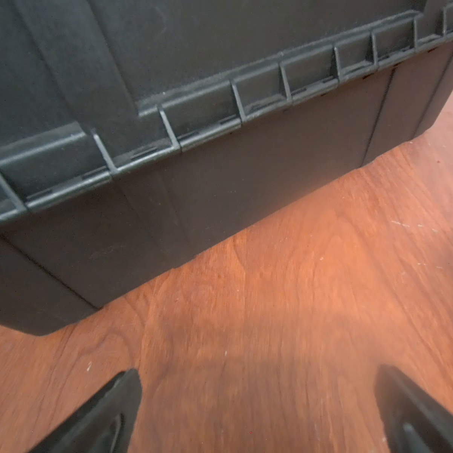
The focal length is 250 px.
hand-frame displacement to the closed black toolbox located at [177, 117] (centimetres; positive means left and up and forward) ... [3.4, 8.0, 5.1]
